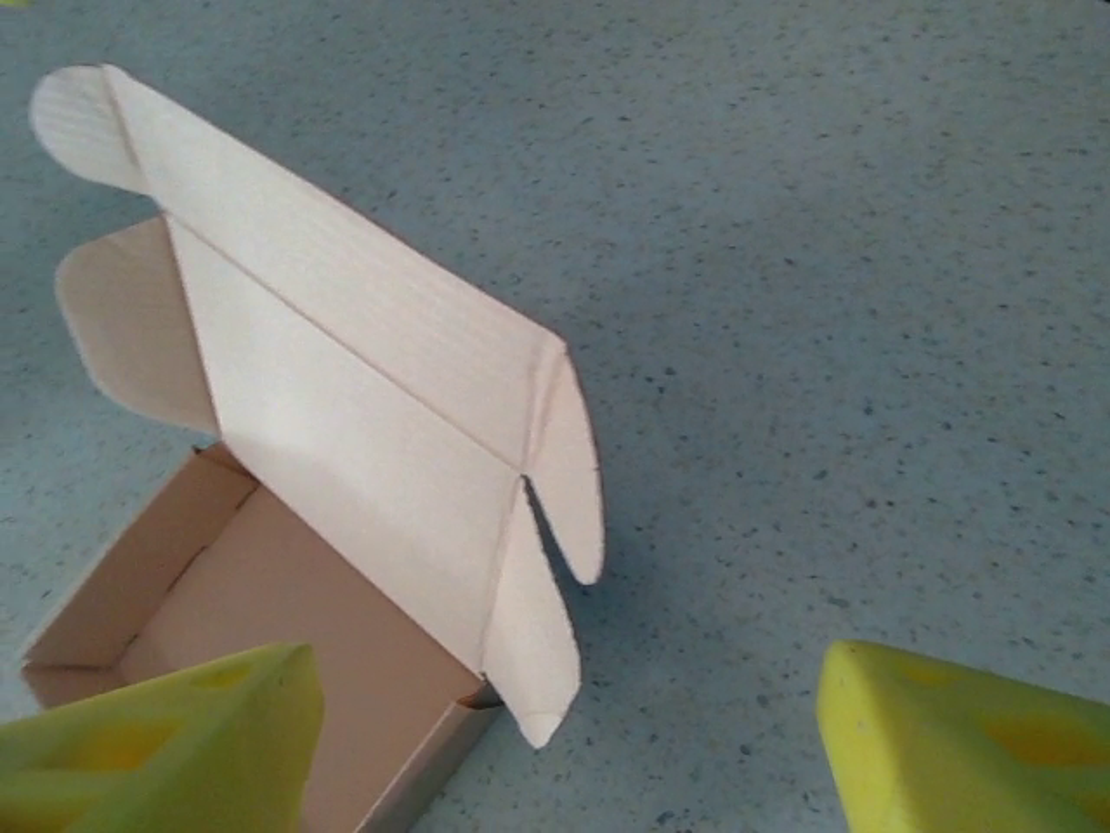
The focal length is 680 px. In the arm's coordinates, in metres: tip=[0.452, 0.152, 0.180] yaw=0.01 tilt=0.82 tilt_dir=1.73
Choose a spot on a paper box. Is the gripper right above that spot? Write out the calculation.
Paper box: at (399, 420)
Going straight down, the gripper lands at: (640, 672)
Offset right in the image ≈ -0.050 m
Offset up in the image ≈ 0.061 m
Image right, in the arm's axes = (cos(yaw), sin(yaw)) = (cos(0.01), sin(0.01)) = (1.000, 0.010)
Image up, in the arm's axes = (-sin(yaw), cos(yaw)) = (-0.010, 1.000)
Move = offset right · image right + offset up · image up = -0.050 · (1.000, 0.010) + 0.061 · (-0.010, 1.000) = (-0.051, 0.060) m
New position = tip + move = (0.452, 0.152) + (-0.051, 0.060) = (0.401, 0.212) m
Length of the move = √((-0.051)² + 0.060²) = 0.079 m
Lined up (within 0.02 m)? 0.079 ≥ 0.02, so no
